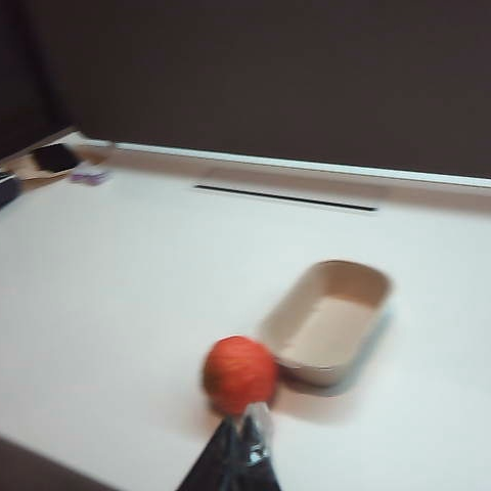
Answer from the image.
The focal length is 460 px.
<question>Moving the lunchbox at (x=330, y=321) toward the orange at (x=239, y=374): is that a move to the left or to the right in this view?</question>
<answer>Left</answer>
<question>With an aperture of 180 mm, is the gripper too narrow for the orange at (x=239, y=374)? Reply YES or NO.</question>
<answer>NO</answer>
